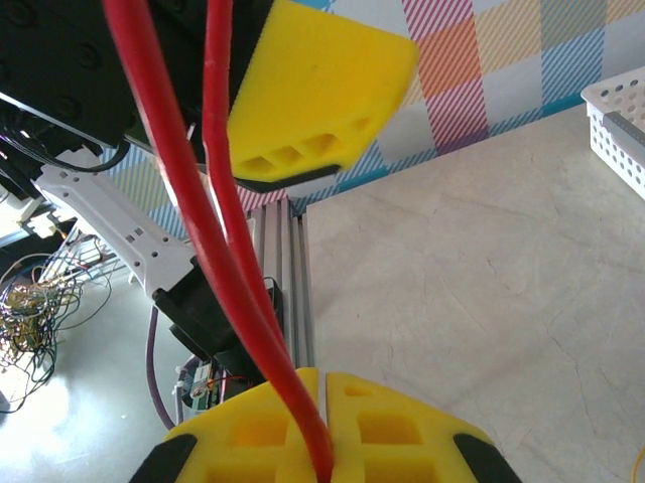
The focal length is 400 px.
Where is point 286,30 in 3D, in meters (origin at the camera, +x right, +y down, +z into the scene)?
(-0.009, -0.064, 0.118)

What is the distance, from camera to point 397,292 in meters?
0.458

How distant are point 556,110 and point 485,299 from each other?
1.349 ft

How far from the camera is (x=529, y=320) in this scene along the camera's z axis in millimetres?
373

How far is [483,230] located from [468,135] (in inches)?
9.60

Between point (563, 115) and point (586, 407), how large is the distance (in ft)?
1.412

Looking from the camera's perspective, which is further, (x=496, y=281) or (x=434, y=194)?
(x=434, y=194)

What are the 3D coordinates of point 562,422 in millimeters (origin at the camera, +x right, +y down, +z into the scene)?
(191, 140, 305)

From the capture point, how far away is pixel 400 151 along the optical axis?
65.7cm

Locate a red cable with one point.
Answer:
(242, 302)

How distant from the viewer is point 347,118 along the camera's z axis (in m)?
0.097

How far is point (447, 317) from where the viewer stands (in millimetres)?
409

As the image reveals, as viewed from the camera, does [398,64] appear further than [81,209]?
No

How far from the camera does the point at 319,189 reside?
27.17 inches

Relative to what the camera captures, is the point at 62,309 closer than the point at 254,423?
No

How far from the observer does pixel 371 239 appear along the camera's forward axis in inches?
21.14

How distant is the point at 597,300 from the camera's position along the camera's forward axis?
36.1 centimetres

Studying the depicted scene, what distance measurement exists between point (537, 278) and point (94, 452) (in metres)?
0.536
